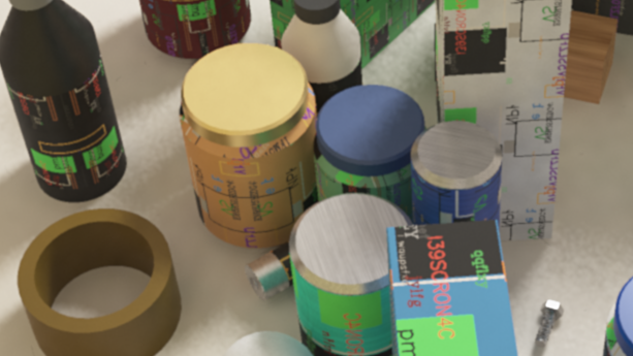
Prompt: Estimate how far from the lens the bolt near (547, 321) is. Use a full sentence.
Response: The distance from the camera to the bolt near (547, 321) is 37 inches.

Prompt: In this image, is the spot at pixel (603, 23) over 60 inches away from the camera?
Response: No.

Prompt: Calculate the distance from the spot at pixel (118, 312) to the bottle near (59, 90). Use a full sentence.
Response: The 3D distance between the spot at pixel (118, 312) and the bottle near (59, 90) comes to 6 inches.

